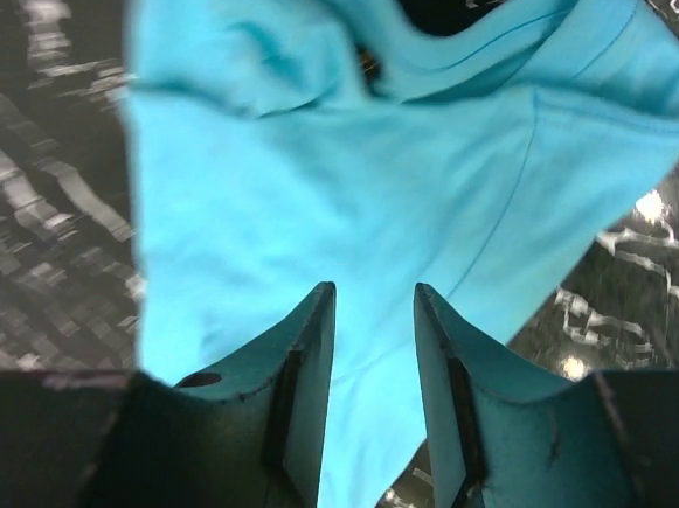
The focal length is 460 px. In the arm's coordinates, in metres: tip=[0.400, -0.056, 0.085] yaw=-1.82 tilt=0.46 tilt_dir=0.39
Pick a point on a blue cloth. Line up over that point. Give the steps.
Blue cloth: pixel (505, 139)
Going straight down, the gripper lands at: (416, 205)
Gap right in the image ≈ 0.035 m
Gap up in the image ≈ 0.034 m
Image right, in the arm's axes = (cos(yaw), sin(yaw)) = (cos(-1.82), sin(-1.82)) = (-0.247, -0.969)
Image up, in the arm's axes = (-sin(yaw), cos(yaw)) = (0.969, -0.247)
Move = gap right × image right + gap up × image up = 0.035 × (-0.247, -0.969) + 0.034 × (0.969, -0.247) = (0.024, -0.042) m
Goal = tip + move = (0.400, -0.056) + (0.024, -0.042) = (0.424, -0.098) m
Distance to move = √(0.024² + (-0.042)²) = 0.048 m
Lined up already (within 0.02 m)? 0.048 ≥ 0.02, so no
